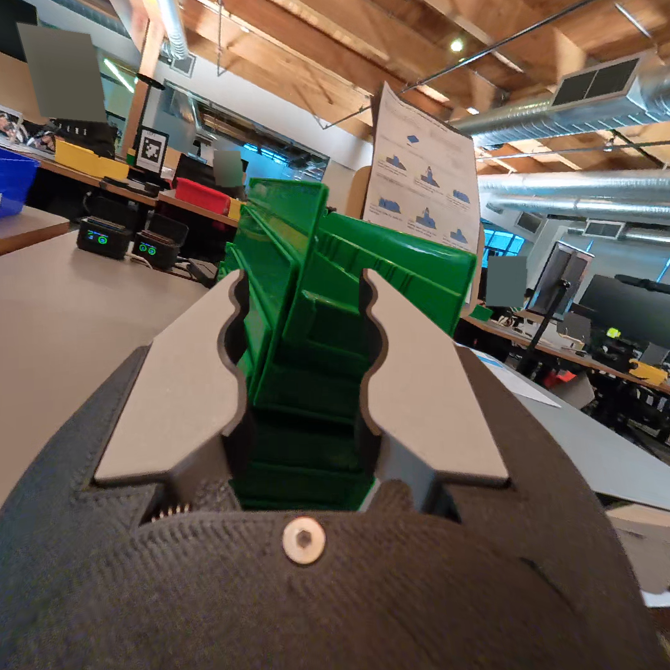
Estimate how far the point at 567,116 lies from the point at 270,377 in the physical scene. Answer in metres. Return JSON.
Answer: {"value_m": 4.18}
Who's closer to the camera, the point at 354,7 or the point at 567,116? Return JSON.
Answer: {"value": "point at 567,116"}
Which is at less depth: the point at 613,179 or the point at 92,178? Return JSON.
Answer: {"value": "point at 92,178"}
